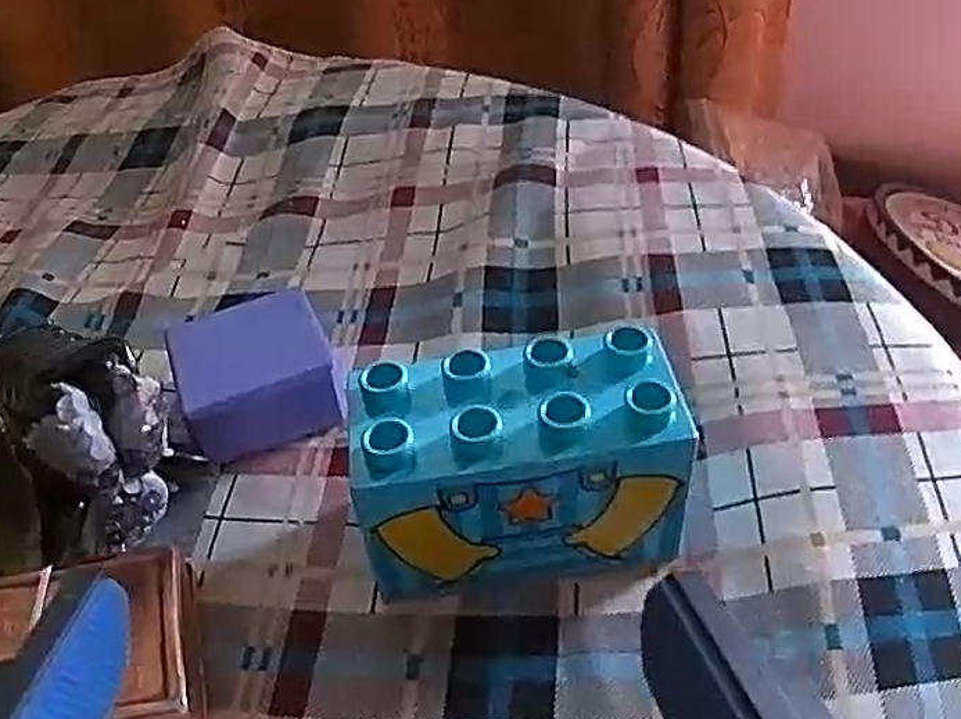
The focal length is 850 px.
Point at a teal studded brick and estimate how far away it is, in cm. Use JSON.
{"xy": [519, 459], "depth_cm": 14.4}
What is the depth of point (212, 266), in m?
0.27
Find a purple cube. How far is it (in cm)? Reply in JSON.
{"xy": [255, 371], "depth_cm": 20.0}
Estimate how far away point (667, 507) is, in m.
0.15
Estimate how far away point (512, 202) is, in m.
0.25
